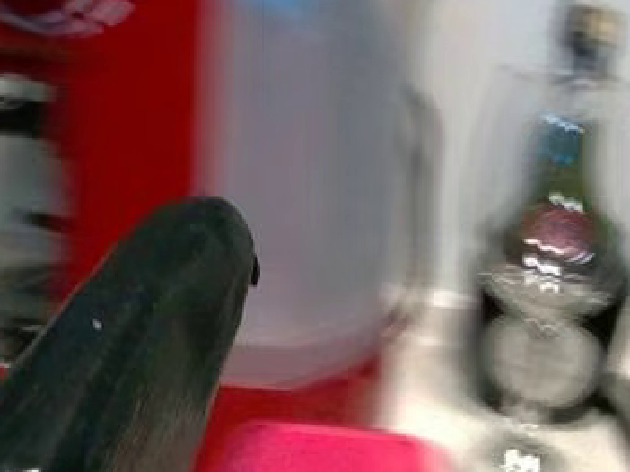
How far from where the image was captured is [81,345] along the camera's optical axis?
67 millimetres

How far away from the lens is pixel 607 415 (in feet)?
1.35

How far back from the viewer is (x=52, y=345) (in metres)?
0.07

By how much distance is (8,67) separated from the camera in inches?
12.72

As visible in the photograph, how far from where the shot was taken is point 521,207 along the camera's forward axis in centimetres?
37.2

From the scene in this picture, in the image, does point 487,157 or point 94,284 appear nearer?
point 94,284

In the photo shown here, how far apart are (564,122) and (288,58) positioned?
178mm

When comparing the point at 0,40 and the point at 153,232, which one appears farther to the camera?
the point at 0,40

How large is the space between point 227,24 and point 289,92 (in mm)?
35

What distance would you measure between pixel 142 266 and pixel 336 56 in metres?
0.23

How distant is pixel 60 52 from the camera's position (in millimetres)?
293

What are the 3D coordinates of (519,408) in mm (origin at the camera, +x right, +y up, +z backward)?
(106, -89, -373)

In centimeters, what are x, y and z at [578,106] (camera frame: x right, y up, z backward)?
(14.6, 7.2, -38.5)

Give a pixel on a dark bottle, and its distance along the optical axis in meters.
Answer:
[582, 178], 0.375 meters

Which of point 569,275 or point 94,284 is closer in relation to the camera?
point 94,284

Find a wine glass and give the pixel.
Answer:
[535, 358]

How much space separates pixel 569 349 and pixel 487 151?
6.10 inches

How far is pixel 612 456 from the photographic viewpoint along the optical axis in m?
0.36

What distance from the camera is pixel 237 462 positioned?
21.3cm
